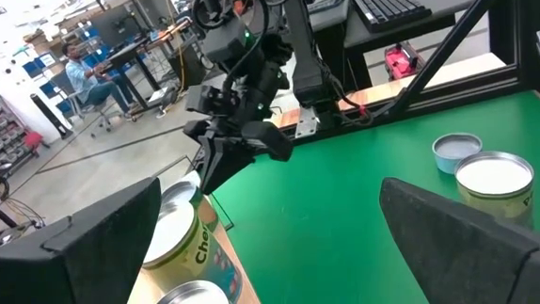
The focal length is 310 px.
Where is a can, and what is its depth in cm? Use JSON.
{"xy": [186, 256], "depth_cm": 24.4}
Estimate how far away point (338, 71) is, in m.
1.020
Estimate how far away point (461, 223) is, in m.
0.072
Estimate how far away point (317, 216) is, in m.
0.526
